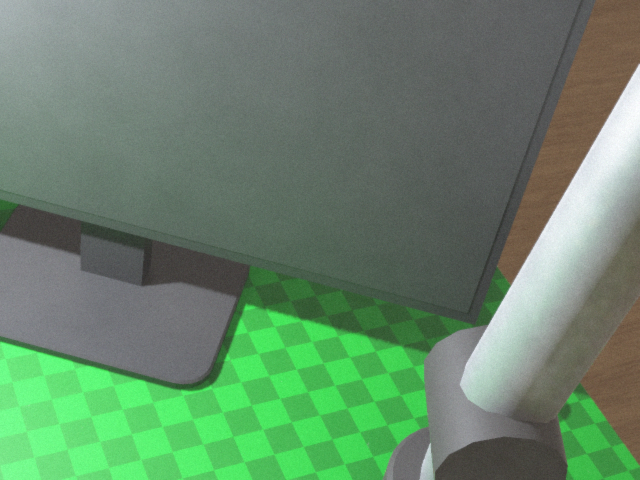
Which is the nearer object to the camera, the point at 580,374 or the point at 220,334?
the point at 580,374

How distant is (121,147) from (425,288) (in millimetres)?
260

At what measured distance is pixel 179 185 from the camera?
2.855 feet

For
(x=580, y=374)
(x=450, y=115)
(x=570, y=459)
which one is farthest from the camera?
(x=570, y=459)

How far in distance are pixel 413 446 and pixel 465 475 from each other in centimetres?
11.1

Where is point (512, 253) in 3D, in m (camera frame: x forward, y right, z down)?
(2.039, 0.348, 0.024)

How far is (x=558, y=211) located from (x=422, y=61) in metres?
0.15

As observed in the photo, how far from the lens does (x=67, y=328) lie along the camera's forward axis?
0.92m

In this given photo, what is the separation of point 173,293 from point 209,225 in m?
0.10

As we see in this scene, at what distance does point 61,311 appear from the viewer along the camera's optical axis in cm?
93.3

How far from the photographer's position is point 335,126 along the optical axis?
803 mm

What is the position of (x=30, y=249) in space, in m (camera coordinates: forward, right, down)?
(0.979, -0.252, 0.008)

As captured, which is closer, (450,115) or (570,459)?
(450,115)

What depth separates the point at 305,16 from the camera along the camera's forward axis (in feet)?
2.46

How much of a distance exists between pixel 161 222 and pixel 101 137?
0.09 metres

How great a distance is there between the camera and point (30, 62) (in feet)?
2.70

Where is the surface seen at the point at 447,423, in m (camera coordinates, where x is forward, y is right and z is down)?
(0.750, 0.085, 0.122)

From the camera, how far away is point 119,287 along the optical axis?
0.96m

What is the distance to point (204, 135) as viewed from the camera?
0.83 meters

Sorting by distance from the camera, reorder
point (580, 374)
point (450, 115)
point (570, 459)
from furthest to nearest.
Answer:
point (570, 459) > point (450, 115) > point (580, 374)

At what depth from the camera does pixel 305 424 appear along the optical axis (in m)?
0.90

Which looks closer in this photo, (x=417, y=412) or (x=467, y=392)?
(x=467, y=392)

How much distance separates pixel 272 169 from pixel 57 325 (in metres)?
0.23
